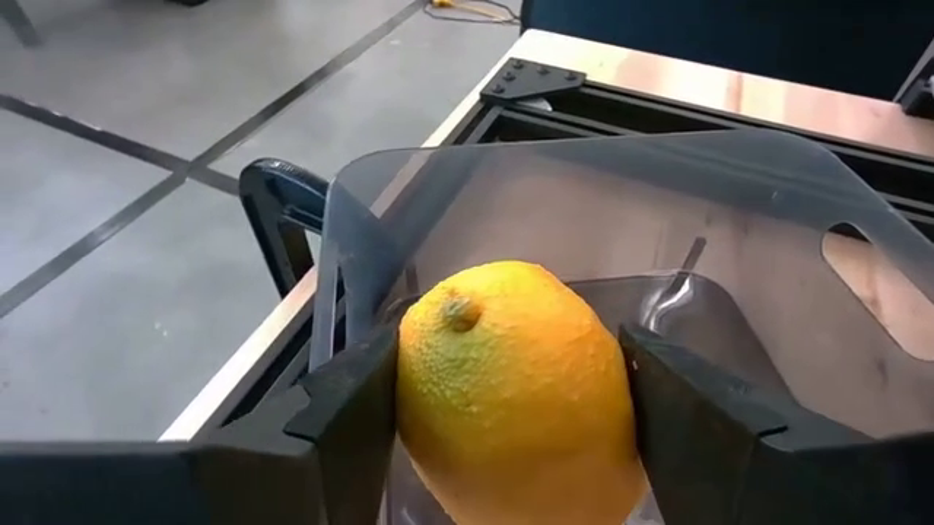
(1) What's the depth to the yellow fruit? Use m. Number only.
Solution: 0.082
